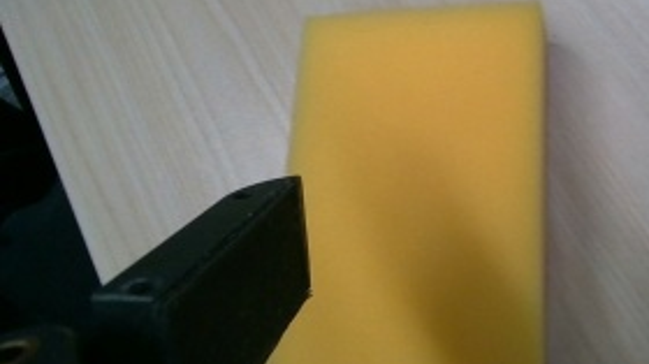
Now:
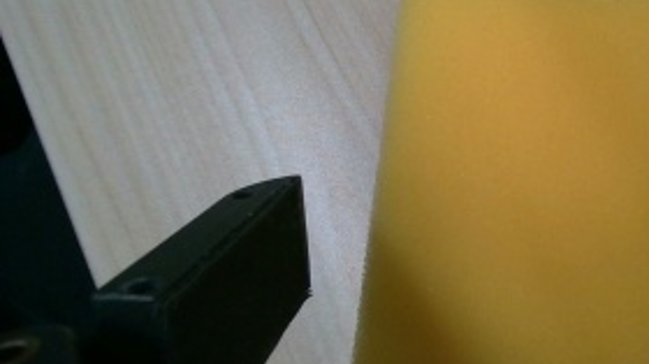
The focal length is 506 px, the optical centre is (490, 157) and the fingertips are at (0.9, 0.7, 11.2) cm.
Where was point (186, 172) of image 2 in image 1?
[166, 187]
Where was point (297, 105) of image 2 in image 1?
[248, 128]
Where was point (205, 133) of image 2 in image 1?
[180, 155]
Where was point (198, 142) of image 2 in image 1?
[175, 163]
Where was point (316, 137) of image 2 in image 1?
[262, 151]
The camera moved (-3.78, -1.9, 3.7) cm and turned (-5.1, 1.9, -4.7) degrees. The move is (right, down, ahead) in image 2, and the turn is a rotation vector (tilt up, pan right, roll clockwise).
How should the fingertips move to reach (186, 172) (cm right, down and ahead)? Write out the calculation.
Same point in image 1: (166, 187)
Lens distortion: small
Without the rotation = (166, 187) rotated by (5.1, -1.9, 4.7) degrees = (142, 114)
Disparity in y = 114 - 172 = -58 px
Pixels from centre = 114 - 157 = -43 px
Depth = (focal length · move down - pixels from centre · move ahead) / disparity = (506 · (-1.9) - (-43) · 3.7) / (-58) = (-961.4 - (-159.1)) / (-58) = -802.3 / (-58) = 13.8 cm
Right of the camera = (x - centre x) · depth / focal length = (186 - 490) · 13.8 / 506 = -8.3 cm
Down from the camera = (y - centre y) · depth / focal length = (172 - 157) · 13.8 / 506 = 0.4 cm
From the fingertips = (right, down, depth) - fingertips = (-8.3, 0.4, 13.8) - (0.9, 0.7, 11.2) = (-9.2, -0.3, 2.6) cm
Between the fingers? no
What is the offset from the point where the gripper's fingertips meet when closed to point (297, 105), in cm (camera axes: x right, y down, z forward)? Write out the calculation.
Same point in image 1: (248, 128)
Lens distortion: small
Without the rotation = (248, 128) rotated by (5.1, -1.9, 4.7) degrees = (229, 61)
Disparity in x = 229 - 297 = -68 px
Pixels from centre = 229 - 490 = -261 px
Depth = (focal length · move right - pixels from centre · move ahead) / disparity = (506 · (-3.78) - (-261) · 3.7) / (-68) = (-1912.68 - (-965.7)) / (-68) = -946.98 / (-68) = 13.9 cm
Right of the camera = (x - centre x) · depth / focal length = (297 - 490) · 13.9 / 506 = -5.3 cm
Down from the camera = (y - centre y) · depth / focal length = (105 - 157) · 13.9 / 506 = -1.4 cm
From the fingertips = (right, down, depth) - fingertips = (-5.3, -1.4, 13.9) - (0.9, 0.7, 11.2) = (-6.2, -2.1, 2.7) cm
Between the fingers? no
